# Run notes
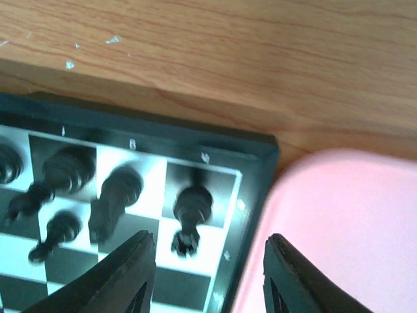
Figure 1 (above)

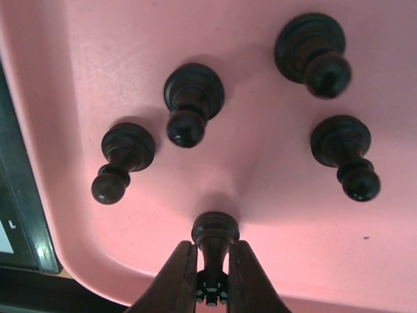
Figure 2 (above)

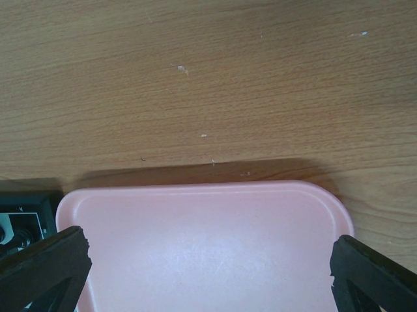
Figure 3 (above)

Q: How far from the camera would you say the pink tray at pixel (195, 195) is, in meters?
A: About 0.184 m.
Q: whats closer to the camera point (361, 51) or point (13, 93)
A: Point (361, 51).
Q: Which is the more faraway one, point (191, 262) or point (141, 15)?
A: Point (191, 262).
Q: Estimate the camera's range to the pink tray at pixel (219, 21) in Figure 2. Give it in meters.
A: About 0.067 m.
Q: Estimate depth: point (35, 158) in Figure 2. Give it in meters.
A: About 0.079 m.
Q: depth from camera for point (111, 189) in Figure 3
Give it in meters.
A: About 0.191 m.
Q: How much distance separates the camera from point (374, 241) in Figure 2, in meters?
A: About 0.107 m.
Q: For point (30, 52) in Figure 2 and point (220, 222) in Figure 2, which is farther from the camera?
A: Point (220, 222) in Figure 2.
